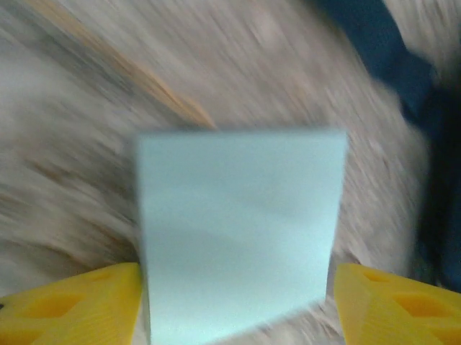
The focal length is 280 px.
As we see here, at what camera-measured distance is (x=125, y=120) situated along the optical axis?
81 millimetres

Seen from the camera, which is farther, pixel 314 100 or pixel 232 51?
pixel 314 100

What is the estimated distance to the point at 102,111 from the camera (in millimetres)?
78

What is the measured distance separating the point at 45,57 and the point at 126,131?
0.026 metres

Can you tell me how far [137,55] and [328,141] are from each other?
0.070 meters

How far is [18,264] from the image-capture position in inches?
3.08

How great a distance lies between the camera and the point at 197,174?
85 millimetres

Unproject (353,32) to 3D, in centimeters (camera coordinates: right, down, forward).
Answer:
(4.6, -5.4, 10.7)

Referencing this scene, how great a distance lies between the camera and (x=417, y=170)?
0.160m

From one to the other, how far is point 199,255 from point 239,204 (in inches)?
0.83

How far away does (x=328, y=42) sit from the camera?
0.107 m

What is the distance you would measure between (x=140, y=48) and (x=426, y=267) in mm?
215

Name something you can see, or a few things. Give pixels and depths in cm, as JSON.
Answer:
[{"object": "pale teal block", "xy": [238, 230], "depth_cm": 9.4}]

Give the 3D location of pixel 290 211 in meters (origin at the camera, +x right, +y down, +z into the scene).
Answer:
(0.020, 0.014, 0.101)

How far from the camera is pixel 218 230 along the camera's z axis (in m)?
0.091

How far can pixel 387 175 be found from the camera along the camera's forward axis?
14.7 cm

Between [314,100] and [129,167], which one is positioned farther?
[314,100]

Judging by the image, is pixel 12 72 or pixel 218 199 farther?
pixel 218 199
